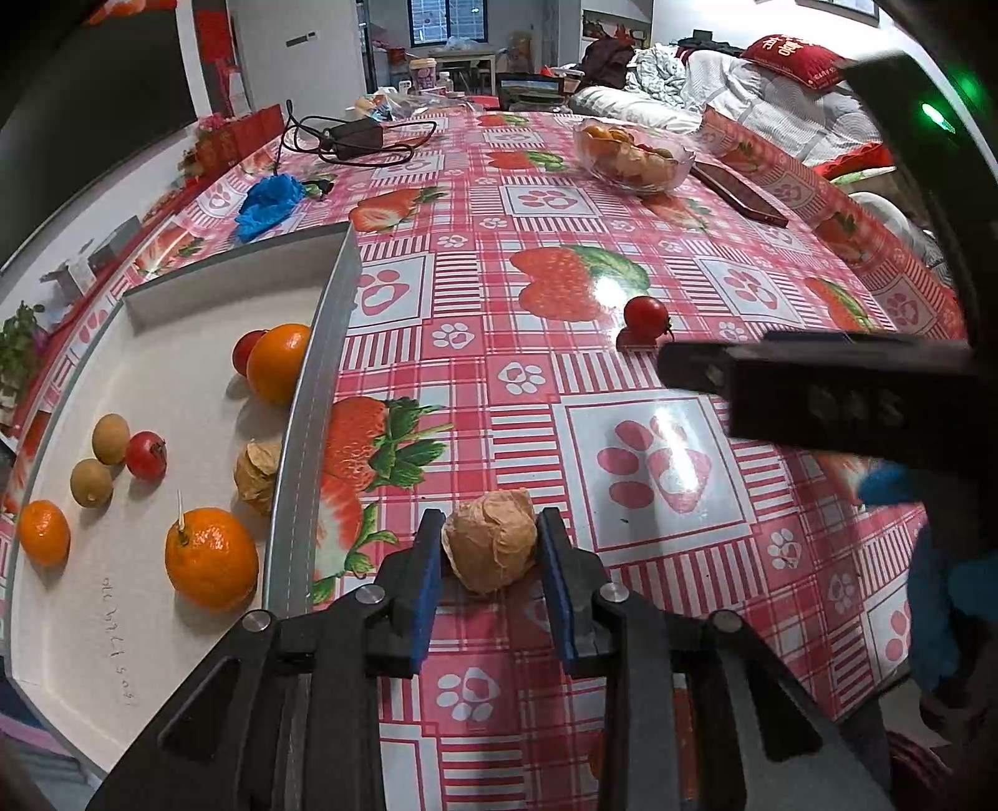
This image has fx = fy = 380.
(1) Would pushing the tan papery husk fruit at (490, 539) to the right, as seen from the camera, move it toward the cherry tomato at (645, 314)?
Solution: yes
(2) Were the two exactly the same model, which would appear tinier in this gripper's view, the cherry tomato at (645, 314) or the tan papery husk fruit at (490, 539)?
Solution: the cherry tomato
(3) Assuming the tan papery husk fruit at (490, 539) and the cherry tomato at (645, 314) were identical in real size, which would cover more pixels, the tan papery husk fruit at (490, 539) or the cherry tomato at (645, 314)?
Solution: the tan papery husk fruit
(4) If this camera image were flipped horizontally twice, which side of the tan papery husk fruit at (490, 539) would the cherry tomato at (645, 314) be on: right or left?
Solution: right
